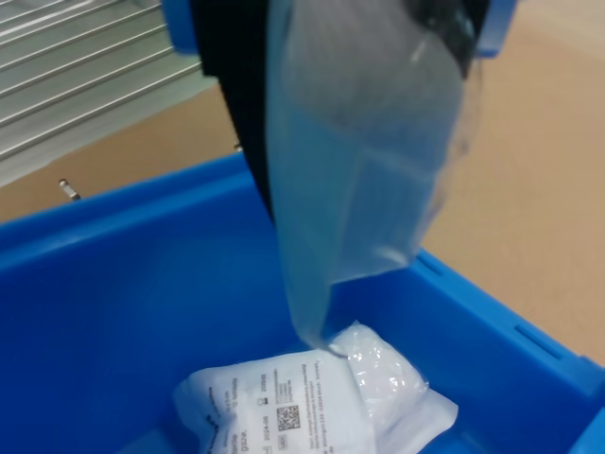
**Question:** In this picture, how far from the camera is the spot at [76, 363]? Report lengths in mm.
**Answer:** 225 millimetres

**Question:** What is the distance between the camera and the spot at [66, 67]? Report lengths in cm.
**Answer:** 51.8 centimetres

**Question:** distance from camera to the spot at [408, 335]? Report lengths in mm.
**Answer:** 288 millimetres

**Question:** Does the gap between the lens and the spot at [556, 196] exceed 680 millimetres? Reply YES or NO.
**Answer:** NO

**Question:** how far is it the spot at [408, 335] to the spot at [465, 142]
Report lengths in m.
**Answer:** 0.186 metres

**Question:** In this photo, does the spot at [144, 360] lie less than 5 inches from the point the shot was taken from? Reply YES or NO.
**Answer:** NO

